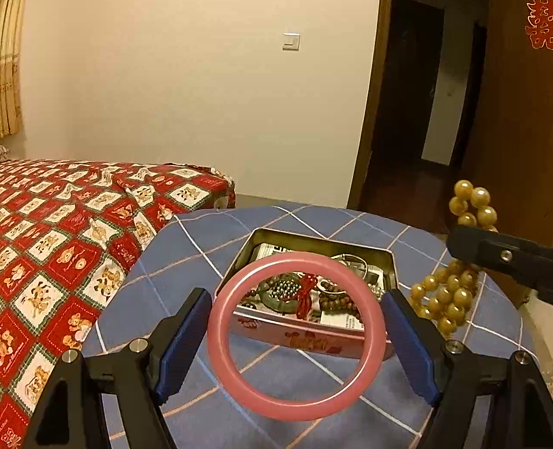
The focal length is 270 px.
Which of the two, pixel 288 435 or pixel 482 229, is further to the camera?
pixel 288 435

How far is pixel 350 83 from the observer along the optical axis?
3.952ft

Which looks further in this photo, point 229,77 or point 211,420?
point 229,77

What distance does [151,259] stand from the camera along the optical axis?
34.6 cm

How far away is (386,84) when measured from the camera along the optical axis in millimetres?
2428

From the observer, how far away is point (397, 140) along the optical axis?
9.018 ft

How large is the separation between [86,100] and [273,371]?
83.02 inches

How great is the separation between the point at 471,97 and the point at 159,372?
3.551 m

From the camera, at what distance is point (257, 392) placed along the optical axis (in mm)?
91

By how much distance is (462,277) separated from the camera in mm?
115

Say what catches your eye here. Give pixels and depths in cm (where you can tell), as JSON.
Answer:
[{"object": "pink bangle", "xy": [224, 333]}, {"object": "bed", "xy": [35, 235]}, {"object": "round blue tabletop", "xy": [190, 243], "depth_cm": 38.9}, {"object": "red paper emblem", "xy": [547, 23]}]

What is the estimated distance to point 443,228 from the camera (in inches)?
67.24

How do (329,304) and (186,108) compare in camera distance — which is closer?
(329,304)

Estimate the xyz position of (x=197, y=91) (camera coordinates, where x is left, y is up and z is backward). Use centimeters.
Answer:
(46.6, 76.1, -133.8)

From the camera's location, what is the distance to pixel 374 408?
0.194m

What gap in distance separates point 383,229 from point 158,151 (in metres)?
1.549

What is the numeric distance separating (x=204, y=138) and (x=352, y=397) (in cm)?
158.3

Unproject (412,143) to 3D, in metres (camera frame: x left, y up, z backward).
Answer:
(-1.599, 0.970, -2.740)
